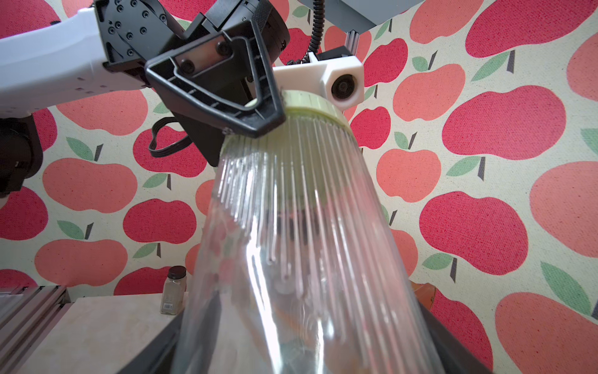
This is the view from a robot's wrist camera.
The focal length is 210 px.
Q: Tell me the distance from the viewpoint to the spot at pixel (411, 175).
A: Approximately 56.0 cm.
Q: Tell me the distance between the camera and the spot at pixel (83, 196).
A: Approximately 55.6 cm.
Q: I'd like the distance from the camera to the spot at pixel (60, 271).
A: Approximately 55.9 cm.
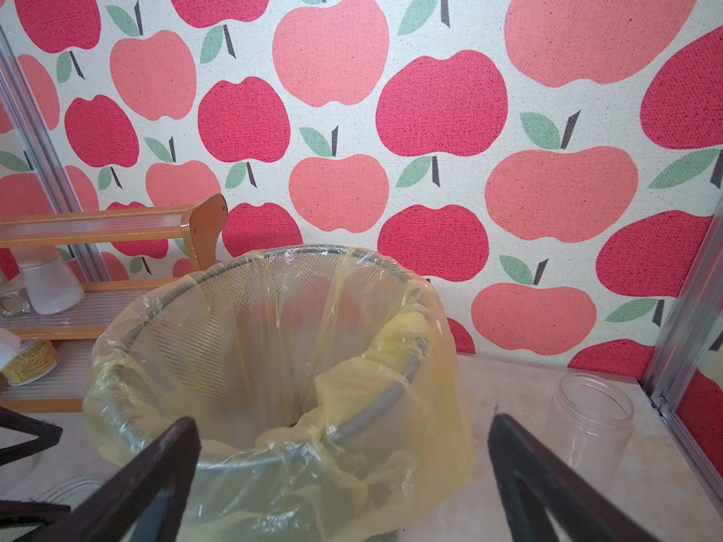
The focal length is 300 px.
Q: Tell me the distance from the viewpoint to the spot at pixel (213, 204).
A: Approximately 39.9 cm.
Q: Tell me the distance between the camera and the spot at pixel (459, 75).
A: Approximately 44.7 cm.
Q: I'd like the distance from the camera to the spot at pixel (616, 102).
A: Approximately 42.1 cm.
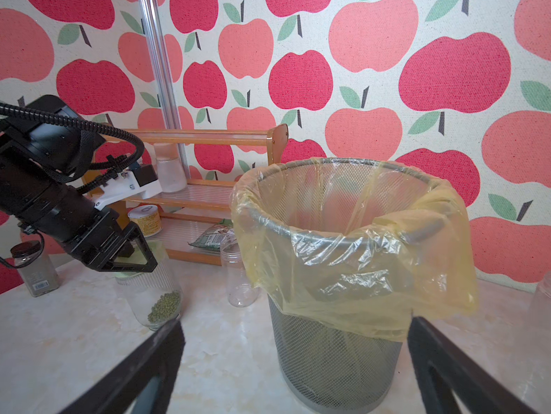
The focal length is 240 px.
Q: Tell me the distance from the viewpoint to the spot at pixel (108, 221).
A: Approximately 30.8 cm.
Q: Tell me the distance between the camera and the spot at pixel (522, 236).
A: Approximately 46.4 cm.
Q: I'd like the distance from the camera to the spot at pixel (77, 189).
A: Approximately 30.9 cm.
